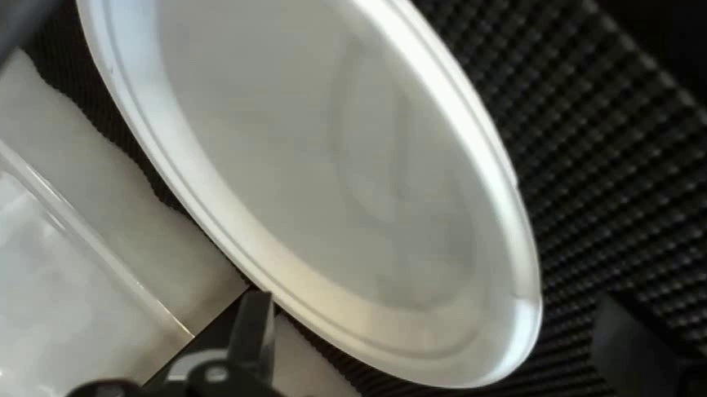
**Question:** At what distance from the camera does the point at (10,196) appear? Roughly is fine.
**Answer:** It's roughly 37cm from the lens.

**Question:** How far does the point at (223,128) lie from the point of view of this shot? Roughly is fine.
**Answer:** 25cm from the camera.

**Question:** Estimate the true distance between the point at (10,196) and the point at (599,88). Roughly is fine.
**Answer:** About 35cm.

